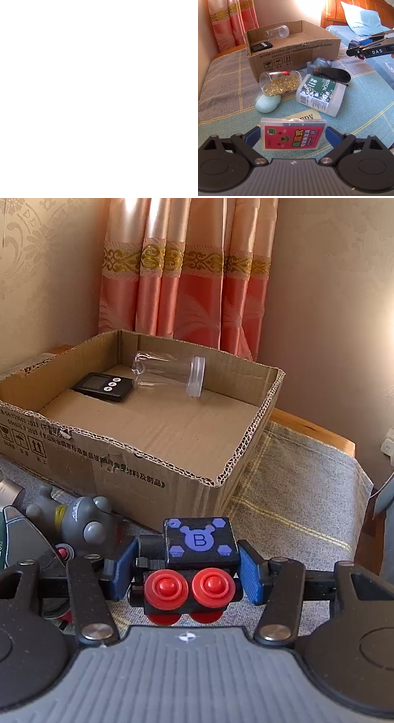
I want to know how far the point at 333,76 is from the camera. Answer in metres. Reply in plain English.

0.216 m from the camera.

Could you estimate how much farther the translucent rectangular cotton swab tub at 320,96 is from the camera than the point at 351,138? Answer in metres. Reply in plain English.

My estimate is 0.104 m.

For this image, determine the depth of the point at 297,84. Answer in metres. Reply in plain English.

Close to 0.212 m.

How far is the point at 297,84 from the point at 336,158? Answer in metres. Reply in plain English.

Somewhere around 0.166 m.

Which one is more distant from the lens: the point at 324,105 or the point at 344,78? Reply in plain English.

The point at 344,78 is farther.

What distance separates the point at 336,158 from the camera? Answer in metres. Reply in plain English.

0.061 m from the camera.

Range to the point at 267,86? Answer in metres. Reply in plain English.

Roughly 0.188 m from the viewpoint.

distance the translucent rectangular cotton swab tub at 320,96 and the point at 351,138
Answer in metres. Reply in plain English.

About 0.111 m, straight-line.

